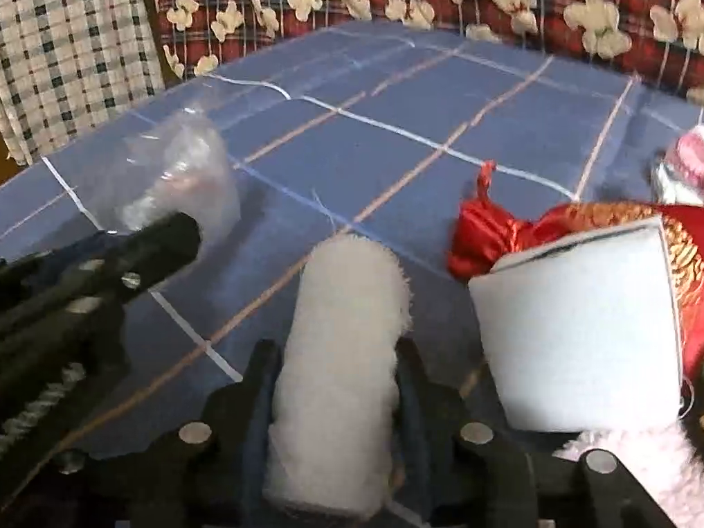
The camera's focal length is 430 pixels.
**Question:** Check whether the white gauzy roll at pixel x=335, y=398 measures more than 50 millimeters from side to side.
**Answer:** Nope

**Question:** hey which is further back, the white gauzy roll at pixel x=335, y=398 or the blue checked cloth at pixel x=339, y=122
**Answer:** The blue checked cloth

